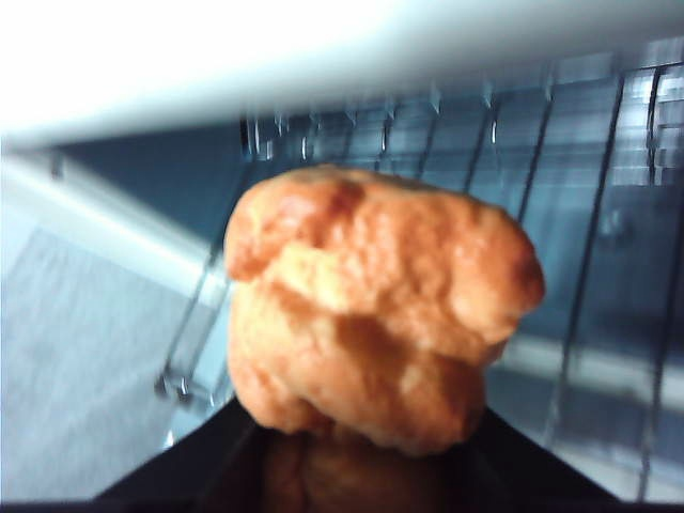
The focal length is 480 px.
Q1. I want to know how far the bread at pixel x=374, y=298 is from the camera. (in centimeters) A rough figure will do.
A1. About 7 cm

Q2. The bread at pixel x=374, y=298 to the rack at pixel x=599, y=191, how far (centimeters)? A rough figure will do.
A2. About 17 cm

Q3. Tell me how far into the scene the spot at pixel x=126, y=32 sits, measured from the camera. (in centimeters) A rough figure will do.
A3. About 11 cm

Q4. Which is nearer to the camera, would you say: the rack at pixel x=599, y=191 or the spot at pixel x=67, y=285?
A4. The rack at pixel x=599, y=191

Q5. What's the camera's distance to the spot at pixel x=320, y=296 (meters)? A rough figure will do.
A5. About 0.07 m

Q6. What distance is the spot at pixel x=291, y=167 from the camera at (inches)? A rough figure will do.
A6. About 12 in

